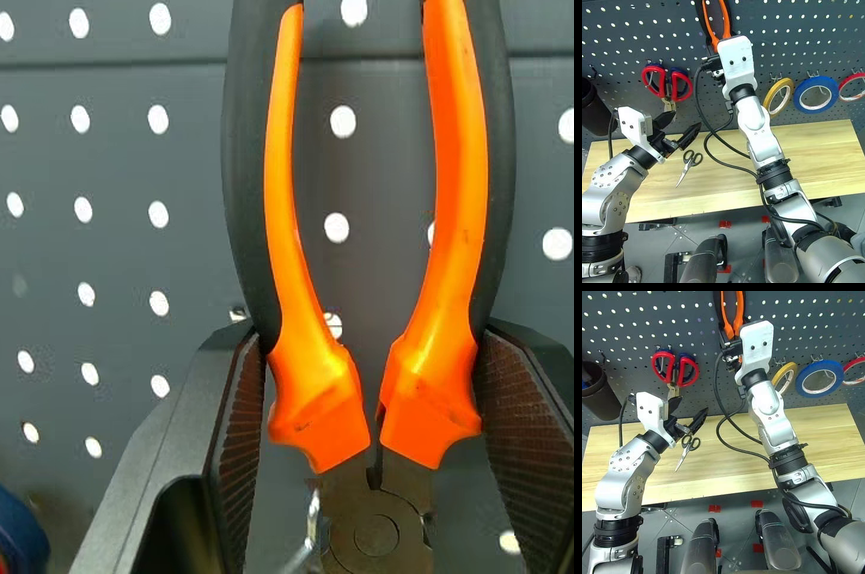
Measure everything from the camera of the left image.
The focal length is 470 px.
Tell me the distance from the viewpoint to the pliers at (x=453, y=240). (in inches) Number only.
3

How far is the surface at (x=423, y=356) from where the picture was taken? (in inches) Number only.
3

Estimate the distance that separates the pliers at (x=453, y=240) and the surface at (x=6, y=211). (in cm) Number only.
13

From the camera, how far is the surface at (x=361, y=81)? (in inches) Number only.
4

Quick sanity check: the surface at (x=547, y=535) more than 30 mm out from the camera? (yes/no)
yes

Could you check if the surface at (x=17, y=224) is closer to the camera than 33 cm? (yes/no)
yes

